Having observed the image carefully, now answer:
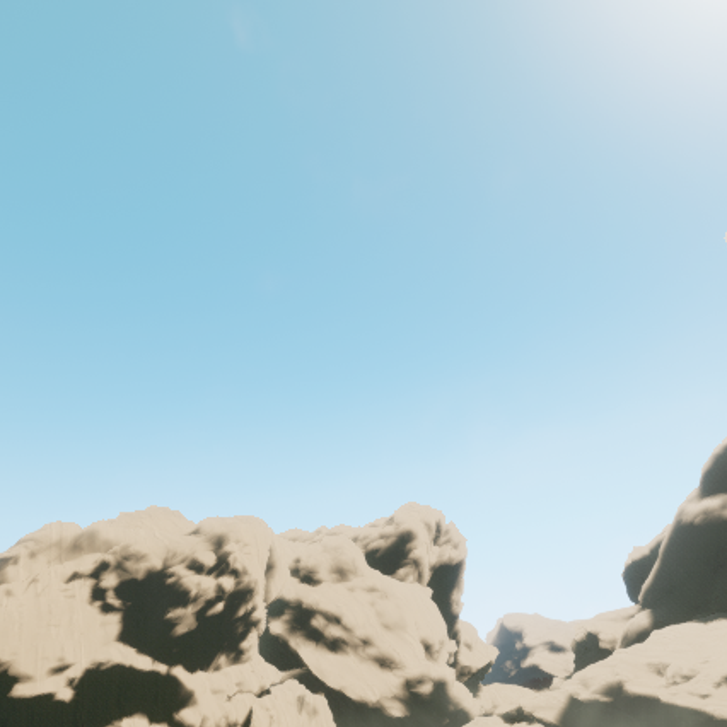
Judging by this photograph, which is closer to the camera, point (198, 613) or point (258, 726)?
point (258, 726)

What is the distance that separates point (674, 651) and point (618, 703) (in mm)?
10885

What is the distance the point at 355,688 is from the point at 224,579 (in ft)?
77.0

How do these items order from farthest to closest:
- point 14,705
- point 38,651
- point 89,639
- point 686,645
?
point 686,645
point 89,639
point 38,651
point 14,705

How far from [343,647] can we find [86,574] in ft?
120

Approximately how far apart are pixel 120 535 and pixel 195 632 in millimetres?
19035

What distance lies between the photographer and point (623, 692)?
62674mm

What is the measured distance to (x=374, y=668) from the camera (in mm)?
72017

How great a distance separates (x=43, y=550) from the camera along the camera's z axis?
64408 millimetres

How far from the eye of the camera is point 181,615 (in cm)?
5766

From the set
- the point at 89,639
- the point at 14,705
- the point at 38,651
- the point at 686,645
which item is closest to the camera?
the point at 14,705

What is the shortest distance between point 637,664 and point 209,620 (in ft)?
173

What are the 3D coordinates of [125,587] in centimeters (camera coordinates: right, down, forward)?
(-2832, 2687, 6197)

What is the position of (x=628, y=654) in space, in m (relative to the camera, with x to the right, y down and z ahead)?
(34.27, 38.19, 68.81)

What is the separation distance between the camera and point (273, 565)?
72.3 m

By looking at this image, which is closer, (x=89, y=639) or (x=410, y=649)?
(x=89, y=639)

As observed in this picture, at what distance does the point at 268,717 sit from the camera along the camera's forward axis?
172 feet

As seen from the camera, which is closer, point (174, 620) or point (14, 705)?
point (14, 705)

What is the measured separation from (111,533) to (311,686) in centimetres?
3383

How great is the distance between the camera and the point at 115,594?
200 ft

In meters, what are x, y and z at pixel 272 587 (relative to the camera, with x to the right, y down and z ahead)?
(-12.23, 29.98, 69.53)

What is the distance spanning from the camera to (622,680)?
63932mm

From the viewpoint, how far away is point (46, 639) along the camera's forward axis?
52.7m
